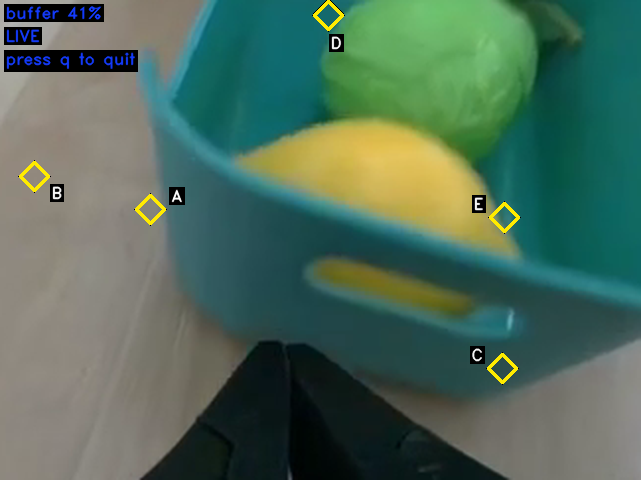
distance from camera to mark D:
20 cm.
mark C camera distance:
12 cm.
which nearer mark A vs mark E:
Mark A.
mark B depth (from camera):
15 cm.
